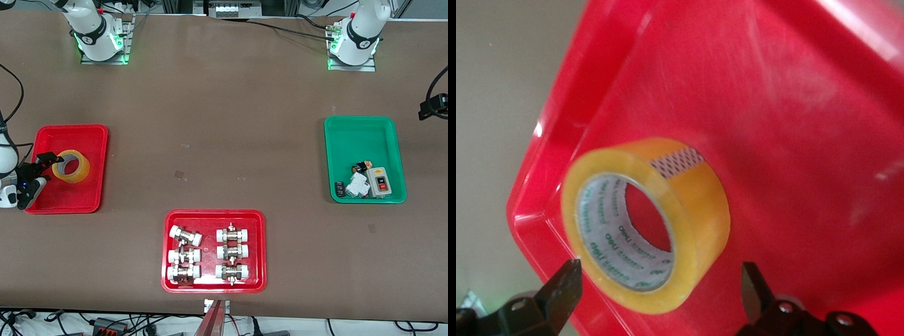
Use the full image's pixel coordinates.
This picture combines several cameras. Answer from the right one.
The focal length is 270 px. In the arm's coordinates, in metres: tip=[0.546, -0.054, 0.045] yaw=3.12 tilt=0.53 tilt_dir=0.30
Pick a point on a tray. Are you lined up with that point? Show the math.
Tray: pixel (806, 105)
Going straight down, the gripper lands at: (664, 267)
Gap right in the picture ≈ 0.067 m
Gap up in the picture ≈ 0.094 m
Picture right, in the arm's axes = (cos(yaw), sin(yaw)) = (cos(3.12), sin(3.12)) = (-1.000, 0.022)
Picture up, in the arm's axes = (-sin(yaw), cos(yaw)) = (-0.022, -1.000)
Move = gap right · picture right + gap up · picture up = 0.067 · (-1.000, 0.022) + 0.094 · (-0.022, -1.000) = (-0.069, -0.093) m
New position = tip + move = (0.546, -0.054) + (-0.069, -0.093) = (0.477, -0.147) m
Distance to move = √((-0.069)² + (-0.093)²) = 0.116 m
Lined up (within 0.02 m)? 0.116 ≥ 0.02, so no
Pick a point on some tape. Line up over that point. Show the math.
Tape: pixel (644, 225)
Going straight down, the gripper lands at: (664, 267)
Gap right in the picture ≈ -0.046 m
Gap up in the picture ≈ -0.003 m
Picture right, in the arm's axes = (cos(yaw), sin(yaw)) = (cos(3.12), sin(3.12)) = (-1.000, 0.022)
Picture up, in the arm's axes = (-sin(yaw), cos(yaw)) = (-0.022, -1.000)
Move = gap right · picture right + gap up · picture up = -0.046 · (-1.000, 0.022) + (-0.003) · (-0.022, -1.000) = (0.046, 0.002) m
New position = tip + move = (0.546, -0.054) + (0.046, 0.002) = (0.592, -0.052) m
Distance to move = √(0.046² + 0.002²) = 0.046 m
Already lined up (within 0.02 m)? 0.046 ≥ 0.02, so no
